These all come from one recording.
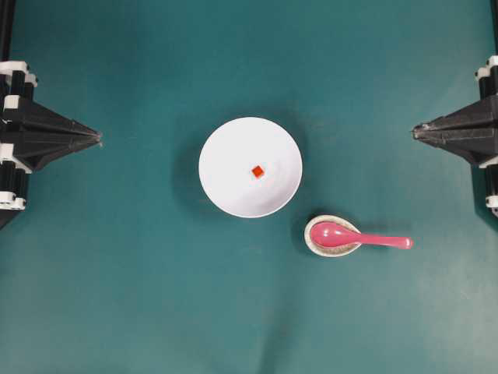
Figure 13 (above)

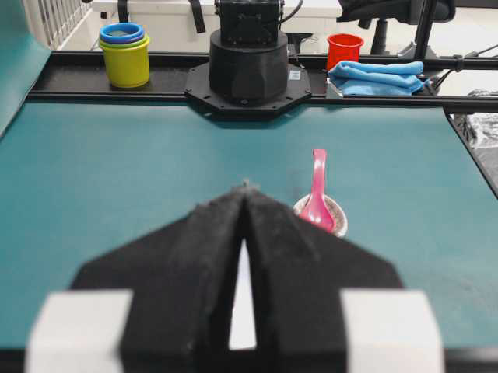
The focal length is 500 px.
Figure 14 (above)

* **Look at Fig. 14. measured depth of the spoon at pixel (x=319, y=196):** 55.6 centimeters.
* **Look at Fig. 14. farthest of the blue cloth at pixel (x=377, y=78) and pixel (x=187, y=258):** The blue cloth at pixel (x=377, y=78).
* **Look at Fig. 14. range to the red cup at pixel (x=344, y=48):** 89.1 centimeters.
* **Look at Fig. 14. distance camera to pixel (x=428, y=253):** 55.4 centimeters.
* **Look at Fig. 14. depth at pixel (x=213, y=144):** 72.7 centimeters.
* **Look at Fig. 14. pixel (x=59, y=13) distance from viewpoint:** 105.4 centimeters.
